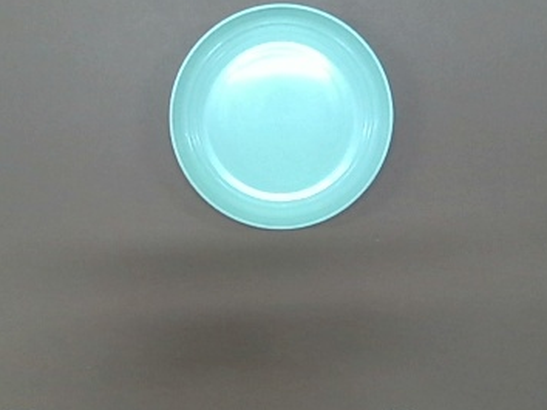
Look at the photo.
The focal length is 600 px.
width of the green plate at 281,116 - 19.8 cm
